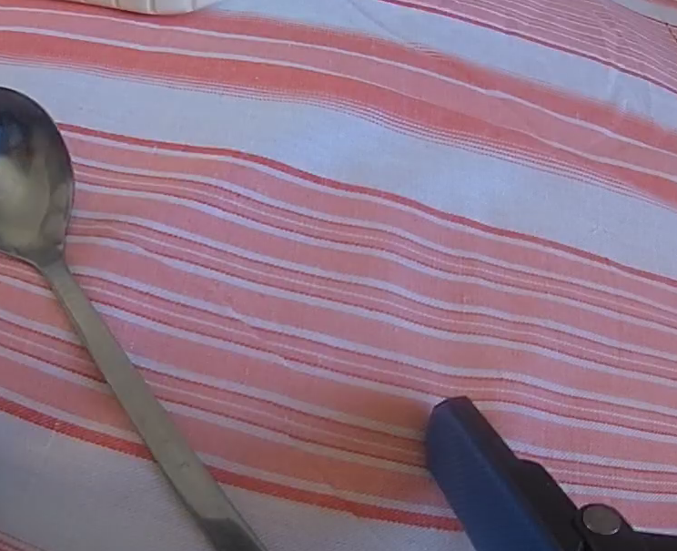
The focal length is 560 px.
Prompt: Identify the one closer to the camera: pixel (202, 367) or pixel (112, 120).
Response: Pixel (202, 367).

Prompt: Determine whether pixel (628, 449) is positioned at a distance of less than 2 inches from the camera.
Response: No.

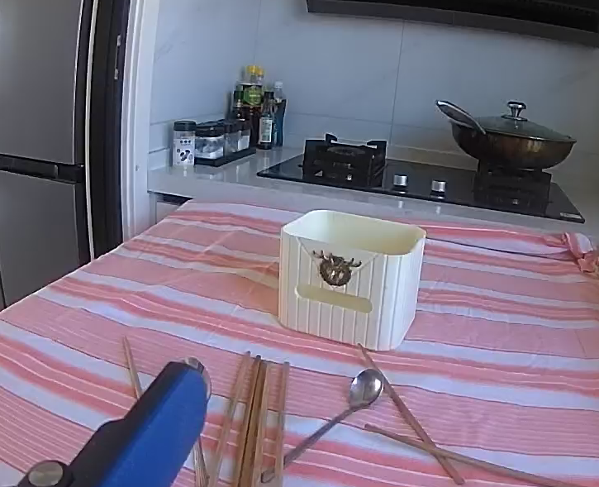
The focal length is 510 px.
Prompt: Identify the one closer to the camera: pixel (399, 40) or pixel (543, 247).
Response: Pixel (543, 247).

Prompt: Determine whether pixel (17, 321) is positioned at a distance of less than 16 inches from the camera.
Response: No.

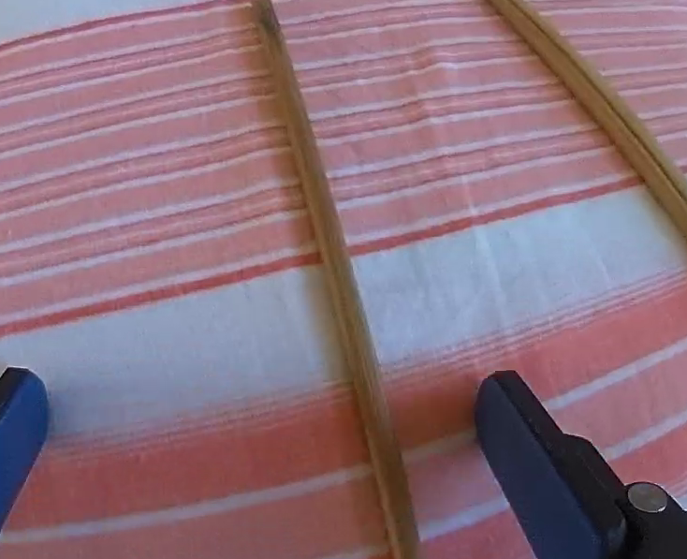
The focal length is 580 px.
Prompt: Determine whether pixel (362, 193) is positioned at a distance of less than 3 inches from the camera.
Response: No.

